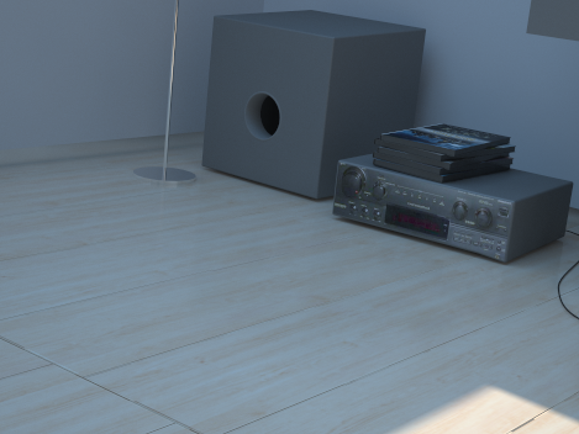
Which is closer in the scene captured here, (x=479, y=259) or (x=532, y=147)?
(x=479, y=259)

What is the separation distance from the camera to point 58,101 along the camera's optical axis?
284cm

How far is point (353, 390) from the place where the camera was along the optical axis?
5.24 ft

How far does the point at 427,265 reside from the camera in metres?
2.27

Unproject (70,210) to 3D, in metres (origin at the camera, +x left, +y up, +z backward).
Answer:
(0.47, 0.01, -2.42)

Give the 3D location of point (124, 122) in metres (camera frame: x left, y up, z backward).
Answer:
(0.45, 0.26, -3.03)

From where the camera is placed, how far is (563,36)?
214 cm

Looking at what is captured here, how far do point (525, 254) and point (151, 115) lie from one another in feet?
3.92

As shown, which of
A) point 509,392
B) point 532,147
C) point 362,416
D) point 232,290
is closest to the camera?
point 362,416

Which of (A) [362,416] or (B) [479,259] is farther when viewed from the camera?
(B) [479,259]

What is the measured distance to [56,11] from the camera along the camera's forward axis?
9.10 feet

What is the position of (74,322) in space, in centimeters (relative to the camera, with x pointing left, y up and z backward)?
(34, -17, -176)

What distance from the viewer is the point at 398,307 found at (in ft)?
6.51

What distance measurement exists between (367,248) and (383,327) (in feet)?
1.62

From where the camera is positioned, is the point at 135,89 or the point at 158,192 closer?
the point at 158,192

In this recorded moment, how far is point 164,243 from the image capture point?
2.24m

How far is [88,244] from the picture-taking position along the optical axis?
2179 millimetres

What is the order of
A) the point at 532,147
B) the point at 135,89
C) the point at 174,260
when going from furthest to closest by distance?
1. the point at 135,89
2. the point at 532,147
3. the point at 174,260

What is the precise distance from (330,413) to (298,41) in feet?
4.49

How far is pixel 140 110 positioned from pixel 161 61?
0.15 meters

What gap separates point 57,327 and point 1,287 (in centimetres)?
21

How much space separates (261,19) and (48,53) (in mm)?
543

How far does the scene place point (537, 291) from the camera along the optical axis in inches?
85.3
